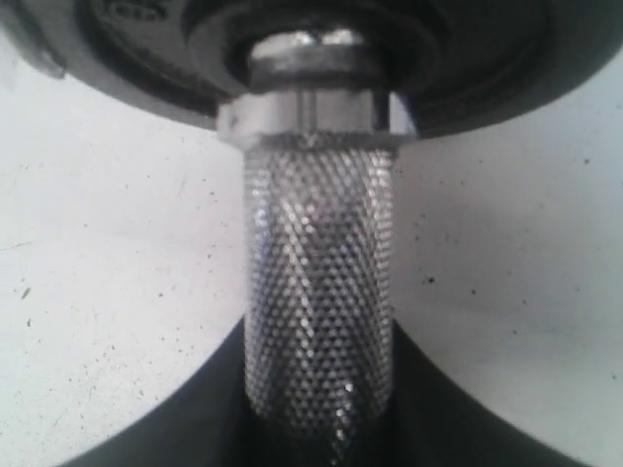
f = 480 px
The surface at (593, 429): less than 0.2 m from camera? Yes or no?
Yes

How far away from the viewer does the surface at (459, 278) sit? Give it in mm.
121 mm

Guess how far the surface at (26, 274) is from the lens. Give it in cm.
15.9 cm

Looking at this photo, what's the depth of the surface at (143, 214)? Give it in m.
0.146 m

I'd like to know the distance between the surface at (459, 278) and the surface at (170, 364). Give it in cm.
8.8 cm

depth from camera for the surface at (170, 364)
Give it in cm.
14.4 cm

